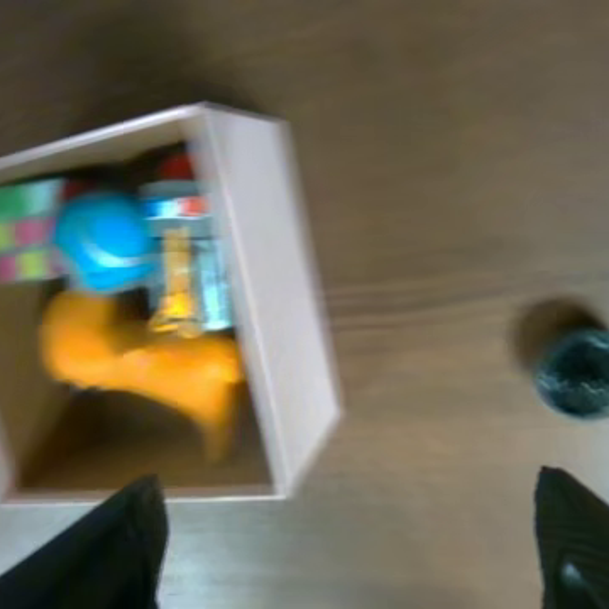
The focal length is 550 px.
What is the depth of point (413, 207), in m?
0.317
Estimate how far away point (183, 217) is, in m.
0.279
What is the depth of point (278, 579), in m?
0.406
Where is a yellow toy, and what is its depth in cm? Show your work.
Position in the image: (105, 354)
Endpoints: (48, 306), (235, 407)
Span in pixels = √((235 - 48)² + (407 - 306)²) = 213 px
Real span ≈ 13.4 cm
Depth = focal length × real span / span in pixels = 550 × 13.4 / 213 = 34.6 cm
